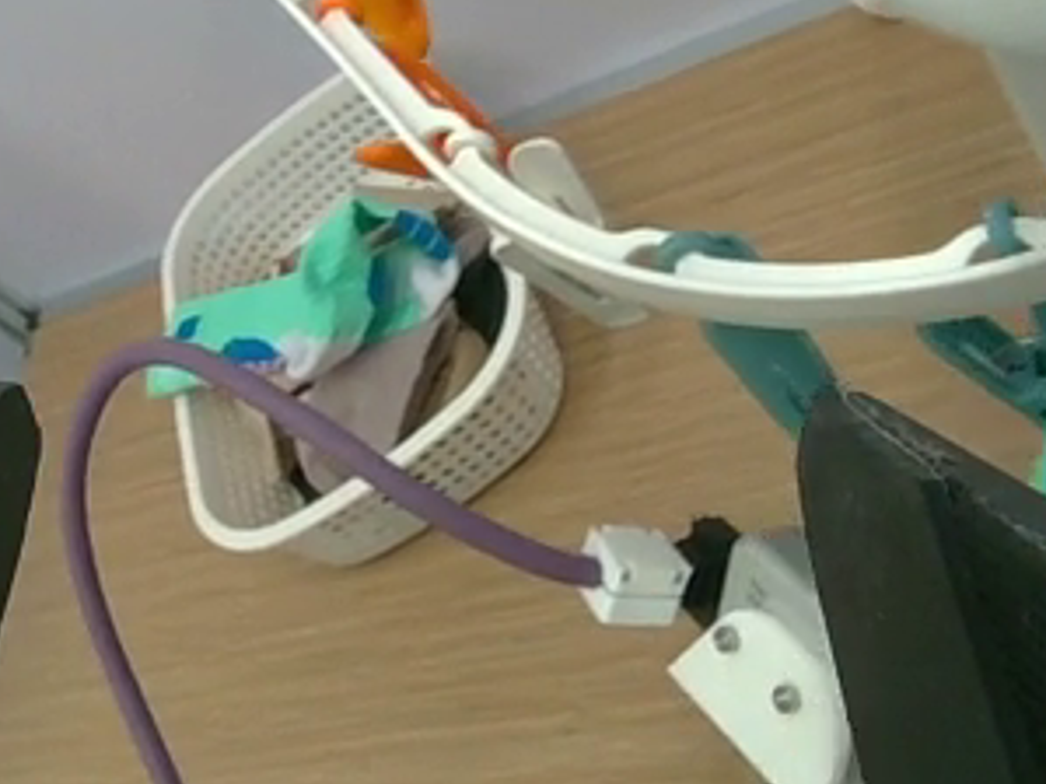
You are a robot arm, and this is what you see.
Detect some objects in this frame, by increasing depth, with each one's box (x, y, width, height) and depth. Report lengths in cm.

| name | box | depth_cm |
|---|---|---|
| teal cloth | [147, 200, 311, 196] | 78.9 |
| white laundry basket | [161, 80, 402, 487] | 100.2 |

